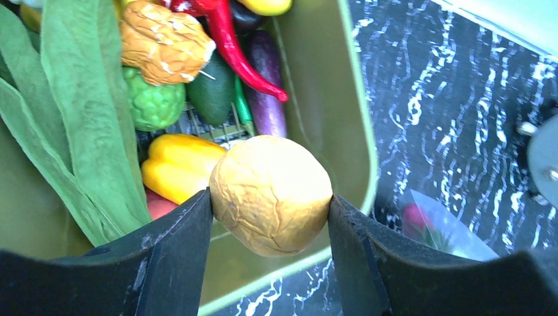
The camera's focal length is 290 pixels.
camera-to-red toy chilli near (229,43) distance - 10.2 inches.
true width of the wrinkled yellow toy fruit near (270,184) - 2.2 inches.
